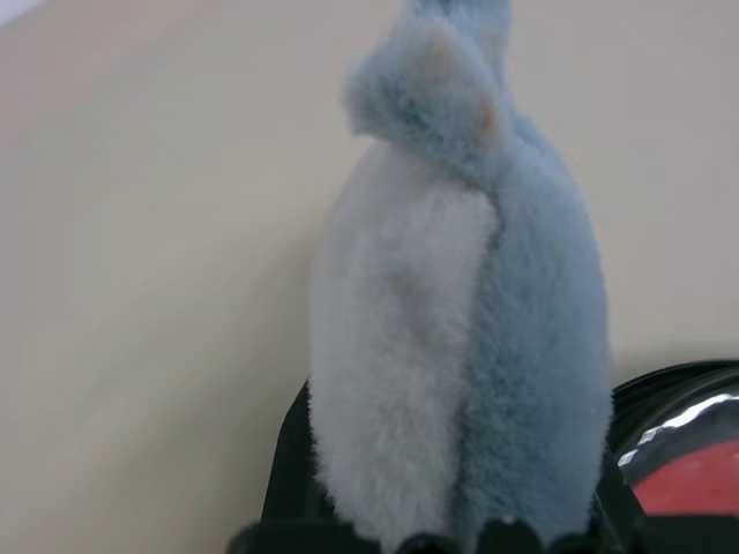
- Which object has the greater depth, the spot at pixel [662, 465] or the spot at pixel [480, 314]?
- the spot at pixel [662, 465]
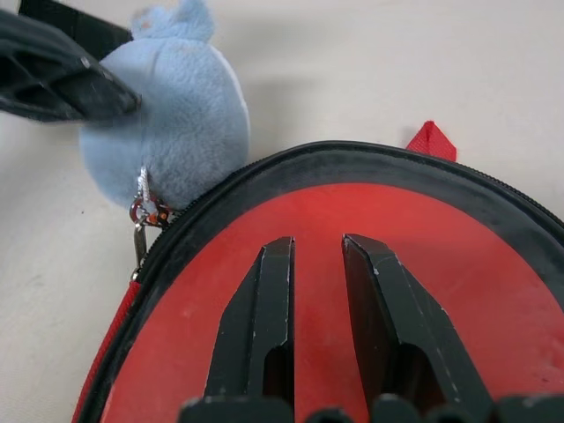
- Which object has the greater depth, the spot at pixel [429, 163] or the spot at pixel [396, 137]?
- the spot at pixel [396, 137]
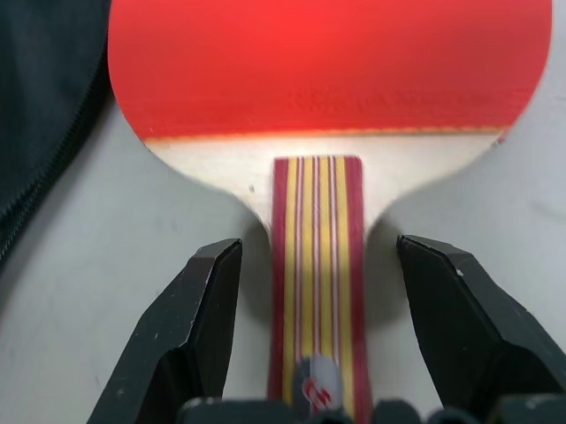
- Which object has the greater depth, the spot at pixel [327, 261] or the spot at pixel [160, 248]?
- the spot at pixel [160, 248]
